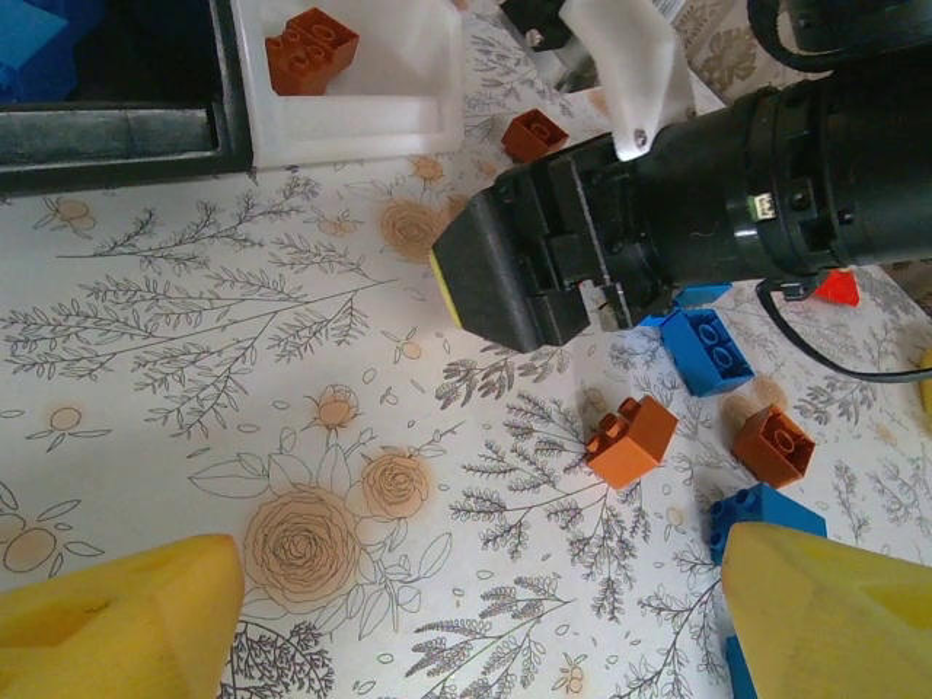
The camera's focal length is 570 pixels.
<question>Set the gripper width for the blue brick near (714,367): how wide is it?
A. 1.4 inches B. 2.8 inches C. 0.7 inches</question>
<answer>A.</answer>
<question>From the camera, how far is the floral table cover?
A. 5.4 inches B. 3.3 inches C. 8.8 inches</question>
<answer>C.</answer>
